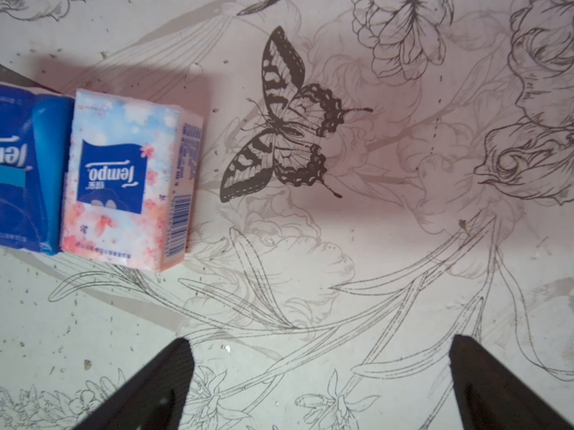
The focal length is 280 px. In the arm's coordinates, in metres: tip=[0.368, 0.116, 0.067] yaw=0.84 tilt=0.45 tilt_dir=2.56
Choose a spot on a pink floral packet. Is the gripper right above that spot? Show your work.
Pink floral packet: at (125, 180)
Going straight down, the gripper lands at: (331, 292)
Offset right in the picture ≈ -0.095 m
Offset up in the picture ≈ 0.056 m
Picture right, in the arm's axes = (cos(yaw), sin(yaw)) = (cos(0.84), sin(0.84)) = (0.667, 0.745)
Picture up, in the arm's axes = (-sin(yaw), cos(yaw)) = (-0.745, 0.667)
Move = offset right × picture right + offset up × picture up = -0.095 × (0.667, 0.745) + 0.056 × (-0.745, 0.667) = (-0.105, -0.033) m
New position = tip + move = (0.368, 0.116) + (-0.105, -0.033) = (0.263, 0.083) m
Length of the move = √((-0.105)² + (-0.033)²) = 0.110 m
Lined up (within 0.02 m)? 0.110 ≥ 0.02, so no
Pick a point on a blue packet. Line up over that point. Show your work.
Blue packet: at (4, 168)
Going straight down, the gripper lands at: (331, 292)
Offset right in the picture ≈ -0.153 m
Offset up in the picture ≈ 0.061 m
Picture right, in the arm's axes = (cos(yaw), sin(yaw)) = (cos(0.84), sin(0.84)) = (0.667, 0.745)
Picture up, in the arm's axes = (-sin(yaw), cos(yaw)) = (-0.745, 0.667)
Move = offset right × picture right + offset up × picture up = -0.153 × (0.667, 0.745) + 0.061 × (-0.745, 0.667) = (-0.147, -0.073) m
New position = tip + move = (0.368, 0.116) + (-0.147, -0.073) = (0.221, 0.043) m
Length of the move = √((-0.147)² + (-0.073)²) = 0.164 m
Already lined up (within 0.02 m)? 0.164 ≥ 0.02, so no
